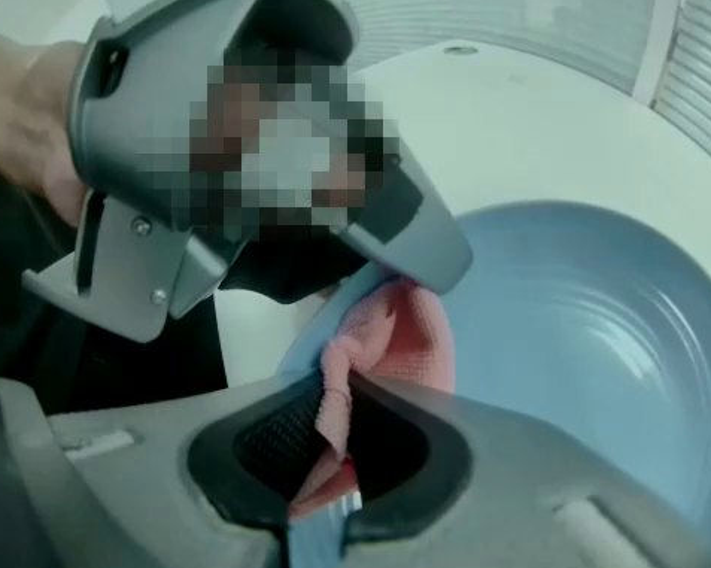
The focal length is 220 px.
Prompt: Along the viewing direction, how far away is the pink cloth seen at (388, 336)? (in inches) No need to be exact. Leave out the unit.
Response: 4

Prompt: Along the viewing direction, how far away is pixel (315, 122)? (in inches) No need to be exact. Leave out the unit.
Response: 2

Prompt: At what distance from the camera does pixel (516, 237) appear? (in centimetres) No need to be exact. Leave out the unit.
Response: 10

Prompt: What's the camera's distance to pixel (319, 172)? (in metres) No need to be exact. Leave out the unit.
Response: 0.06

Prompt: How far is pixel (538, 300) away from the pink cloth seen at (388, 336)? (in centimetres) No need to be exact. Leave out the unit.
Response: 8

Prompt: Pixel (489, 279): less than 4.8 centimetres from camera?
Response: No.

